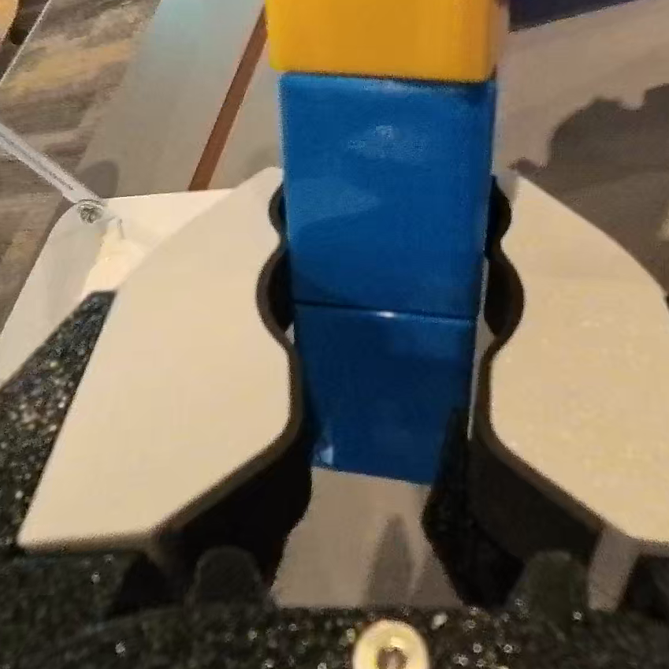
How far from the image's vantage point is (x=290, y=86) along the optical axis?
8.5 cm

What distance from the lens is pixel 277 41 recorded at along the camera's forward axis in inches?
3.21

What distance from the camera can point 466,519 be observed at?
0.455 ft

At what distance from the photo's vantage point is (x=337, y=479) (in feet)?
1.066

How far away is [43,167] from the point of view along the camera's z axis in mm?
446

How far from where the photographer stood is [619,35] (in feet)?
1.040
